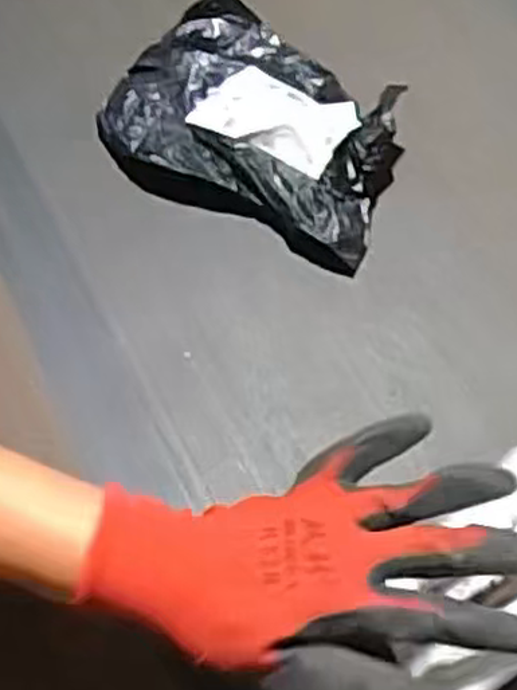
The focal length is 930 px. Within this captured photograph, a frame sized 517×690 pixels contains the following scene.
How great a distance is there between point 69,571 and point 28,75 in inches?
16.96

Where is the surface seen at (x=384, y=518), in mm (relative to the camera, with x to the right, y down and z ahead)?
(58, 79, 424)

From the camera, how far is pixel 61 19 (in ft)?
2.39

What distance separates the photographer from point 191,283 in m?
0.61

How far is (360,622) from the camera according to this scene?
39.8cm

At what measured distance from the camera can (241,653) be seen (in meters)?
0.39

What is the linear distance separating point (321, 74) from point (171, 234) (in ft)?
0.57

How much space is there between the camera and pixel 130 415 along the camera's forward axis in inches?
22.67

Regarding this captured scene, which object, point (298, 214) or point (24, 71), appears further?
point (24, 71)

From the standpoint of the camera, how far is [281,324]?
0.60 metres

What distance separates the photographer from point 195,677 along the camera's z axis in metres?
0.47

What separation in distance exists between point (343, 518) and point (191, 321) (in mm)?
215

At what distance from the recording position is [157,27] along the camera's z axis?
0.71 m

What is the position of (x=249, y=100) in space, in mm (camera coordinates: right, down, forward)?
(-7, -178, 671)

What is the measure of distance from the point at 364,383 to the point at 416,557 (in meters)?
0.18

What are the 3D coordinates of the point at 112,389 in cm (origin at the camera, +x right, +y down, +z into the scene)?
(-9.2, 2.8, 58.4)

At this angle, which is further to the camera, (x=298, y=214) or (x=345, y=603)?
(x=298, y=214)

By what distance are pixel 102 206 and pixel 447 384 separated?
0.27 metres

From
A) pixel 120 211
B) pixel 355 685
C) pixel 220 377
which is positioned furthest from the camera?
pixel 120 211

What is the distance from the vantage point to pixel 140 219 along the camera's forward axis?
644 millimetres

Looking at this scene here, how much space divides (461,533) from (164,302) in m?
0.27

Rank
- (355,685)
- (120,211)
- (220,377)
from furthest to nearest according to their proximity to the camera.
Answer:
1. (120,211)
2. (220,377)
3. (355,685)

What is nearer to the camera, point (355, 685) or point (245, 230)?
point (355, 685)
